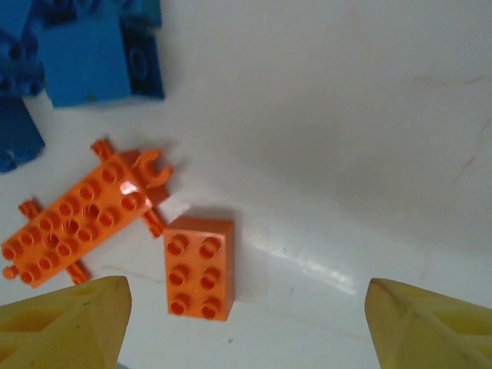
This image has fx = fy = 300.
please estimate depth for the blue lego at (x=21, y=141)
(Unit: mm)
157 mm, roughly.
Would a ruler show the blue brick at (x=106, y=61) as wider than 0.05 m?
nope
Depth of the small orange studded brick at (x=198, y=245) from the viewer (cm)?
It's 14.3 cm away.
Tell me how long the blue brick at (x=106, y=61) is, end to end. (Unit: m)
About 0.048 m, I think.
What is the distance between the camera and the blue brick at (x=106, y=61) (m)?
Looks like 0.121 m.
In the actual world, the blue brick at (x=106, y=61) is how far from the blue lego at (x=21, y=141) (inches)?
Around 3.0 in.
